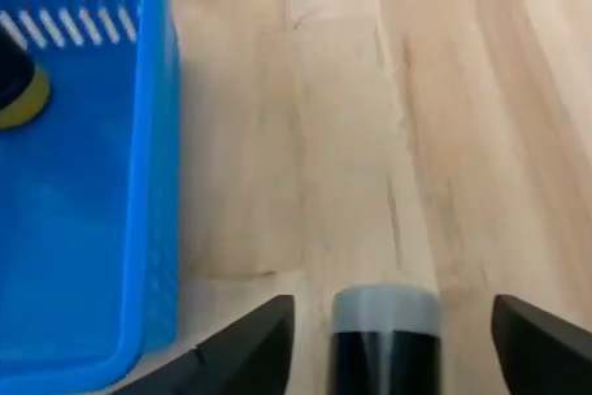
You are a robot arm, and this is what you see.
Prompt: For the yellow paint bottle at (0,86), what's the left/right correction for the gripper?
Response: 13.2 cm to the left

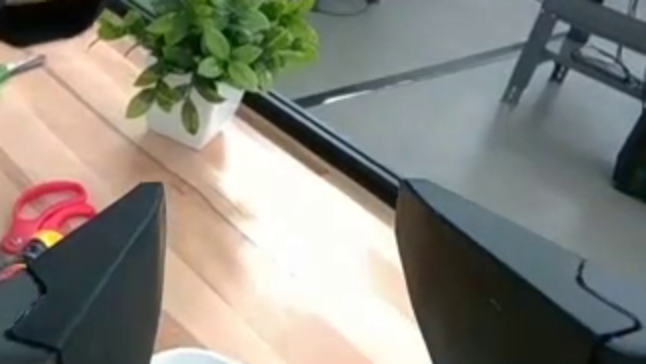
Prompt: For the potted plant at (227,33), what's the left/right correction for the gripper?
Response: 1.7 cm to the left

